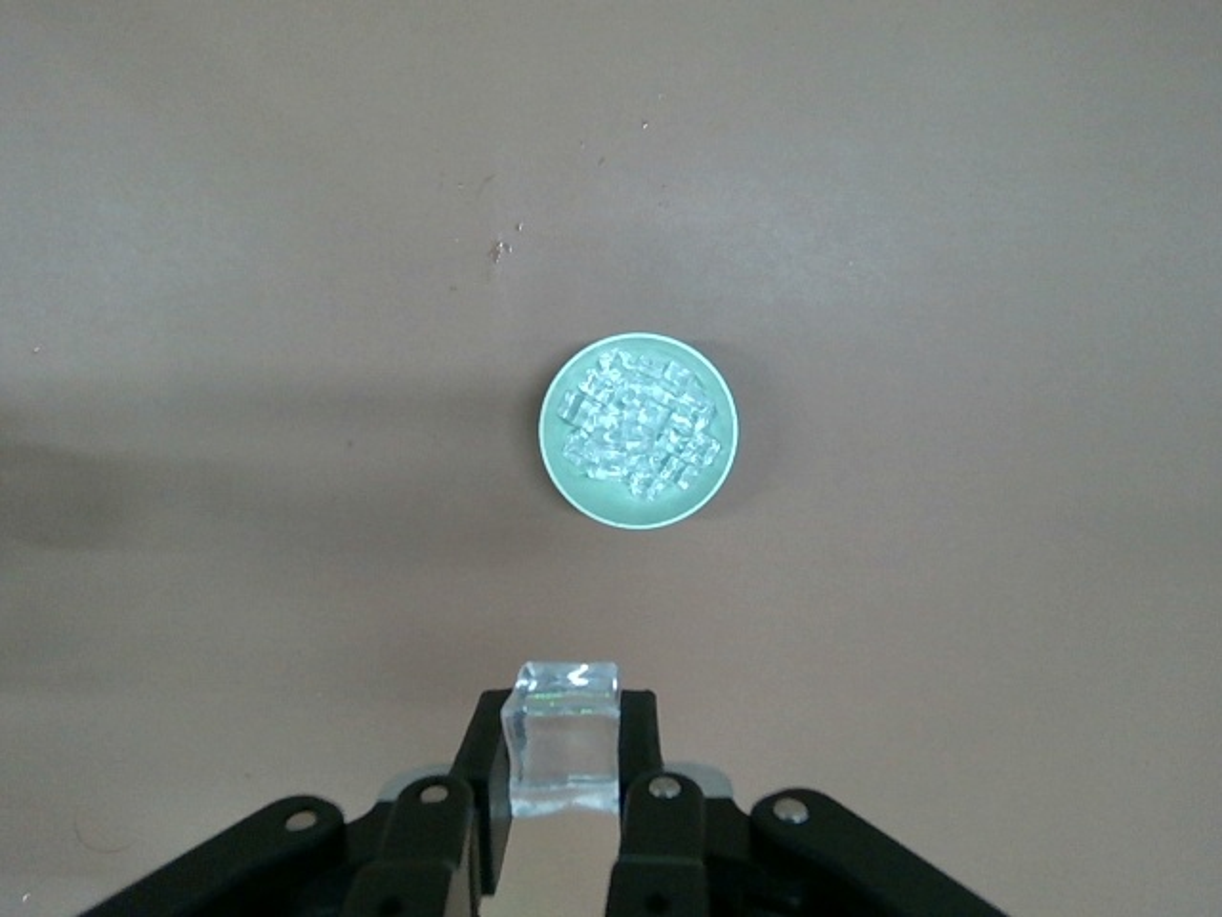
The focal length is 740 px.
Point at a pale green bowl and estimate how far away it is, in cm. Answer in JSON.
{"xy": [604, 501], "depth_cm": 52.6}
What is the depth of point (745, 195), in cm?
51.2
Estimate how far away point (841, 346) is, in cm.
53.2
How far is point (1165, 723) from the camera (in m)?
0.587
